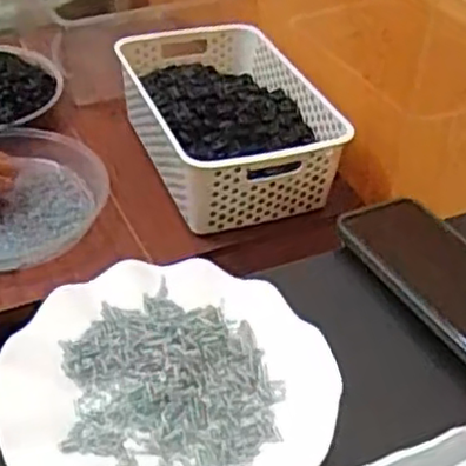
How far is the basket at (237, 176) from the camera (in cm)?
99.5
